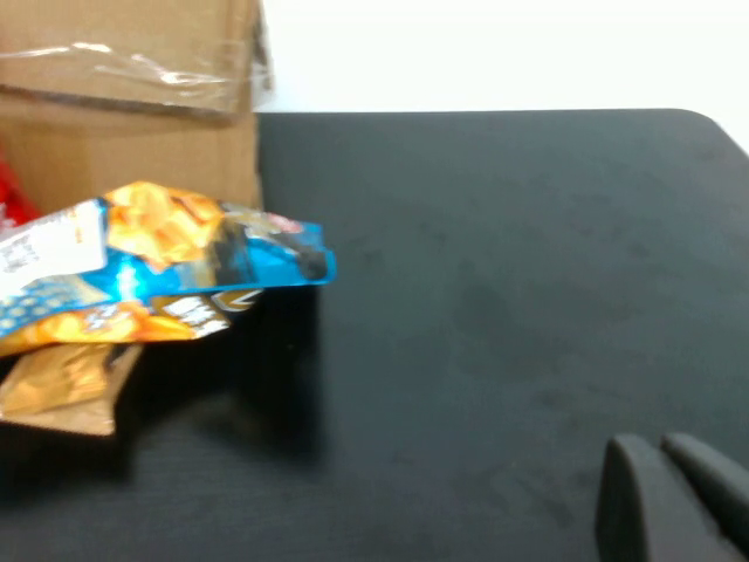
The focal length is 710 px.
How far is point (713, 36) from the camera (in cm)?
64.1
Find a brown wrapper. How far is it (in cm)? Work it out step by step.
Position in the image: (61, 386)
Edge pixels: (71, 344), (71, 431)
Size in the image = 431 − 344 = 87 px
Physical size ≈ 4.6 cm
Distance from the camera = focal length × physical size / size in the image = 710 × 4.6 / 87 = 37.5 cm
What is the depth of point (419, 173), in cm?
56.2
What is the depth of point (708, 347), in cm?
44.6
